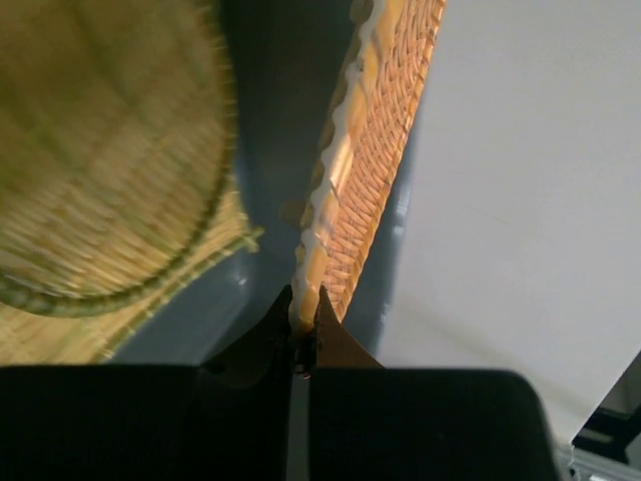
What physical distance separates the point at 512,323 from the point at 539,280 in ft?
0.379

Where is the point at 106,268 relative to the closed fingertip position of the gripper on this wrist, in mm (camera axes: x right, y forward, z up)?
(-95, 36, 5)

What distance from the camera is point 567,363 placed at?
2.485 ft

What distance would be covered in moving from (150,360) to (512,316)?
68.0 cm

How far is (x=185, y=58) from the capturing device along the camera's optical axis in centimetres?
20.7

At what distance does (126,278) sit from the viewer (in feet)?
0.669

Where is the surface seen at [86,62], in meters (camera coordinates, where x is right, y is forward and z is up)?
(-0.095, 0.158, 0.074)

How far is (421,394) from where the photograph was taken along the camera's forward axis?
1.28 inches

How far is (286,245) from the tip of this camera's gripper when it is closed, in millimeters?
202

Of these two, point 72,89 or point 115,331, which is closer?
point 72,89

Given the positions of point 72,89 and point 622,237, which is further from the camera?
point 622,237

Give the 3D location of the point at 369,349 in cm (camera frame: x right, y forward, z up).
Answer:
(4.4, 35.5, -9.5)

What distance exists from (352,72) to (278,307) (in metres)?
0.066

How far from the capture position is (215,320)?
1.152ft

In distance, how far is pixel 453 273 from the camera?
0.749 metres

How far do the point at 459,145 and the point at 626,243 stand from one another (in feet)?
0.961

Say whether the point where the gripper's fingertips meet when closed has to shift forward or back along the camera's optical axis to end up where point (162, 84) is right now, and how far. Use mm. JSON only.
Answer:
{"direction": "forward", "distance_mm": 47}

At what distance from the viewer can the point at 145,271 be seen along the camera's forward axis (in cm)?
21.9

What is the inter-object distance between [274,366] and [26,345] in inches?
6.22

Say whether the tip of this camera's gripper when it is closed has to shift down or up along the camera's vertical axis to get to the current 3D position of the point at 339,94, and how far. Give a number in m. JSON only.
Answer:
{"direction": "up", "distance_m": 0.052}

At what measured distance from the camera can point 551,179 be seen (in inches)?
23.17

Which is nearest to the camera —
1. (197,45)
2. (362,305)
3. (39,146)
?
(39,146)

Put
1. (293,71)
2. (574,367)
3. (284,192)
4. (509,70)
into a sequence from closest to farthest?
(293,71) → (284,192) → (509,70) → (574,367)

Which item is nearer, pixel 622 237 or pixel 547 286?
pixel 622 237

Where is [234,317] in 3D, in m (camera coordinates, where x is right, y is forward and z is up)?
(-0.081, 0.370, -0.069)

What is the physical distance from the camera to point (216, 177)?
10.45 inches

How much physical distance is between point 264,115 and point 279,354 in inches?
9.38
